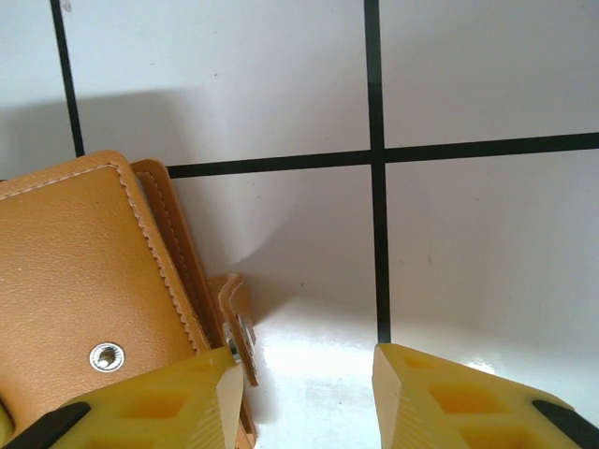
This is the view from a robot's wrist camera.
**Determine the distance from the card holder at column 84, row 281 to the surface at column 71, row 94. Reply in plain English.**
The card holder at column 84, row 281 and the surface at column 71, row 94 sit about 6.6 cm from each other.

**Does the camera see the surface at column 71, row 94 at a greater distance than the card holder at column 84, row 281? True or false?**
true

**please estimate depth for the surface at column 49, row 325
Reply in plain English.**
The surface at column 49, row 325 lies at roughly 10.1 cm from the camera.

**What's the z-distance of the surface at column 80, row 89 from the camera? Reply in plain English.**
Looking through the camera, the surface at column 80, row 89 is about 12.1 cm away.

**What distance separates the surface at column 47, row 37 from the camera? Reply in plain English.**
Judging by eye, the surface at column 47, row 37 is 12.1 cm from the camera.

**Estimate the distance between the camera and the surface at column 182, row 171. Reply in plain English.**
The camera depth at the surface at column 182, row 171 is 11.8 cm.

**How far does the surface at column 216, row 104 lie from the point of view of this shot? Reply in plain English.**
The distance from the camera to the surface at column 216, row 104 comes out to 11.1 cm.

**How far back from the lens is the surface at column 94, row 423? Reply in plain English.**
Measured from the camera, the surface at column 94, row 423 is 5.8 cm away.

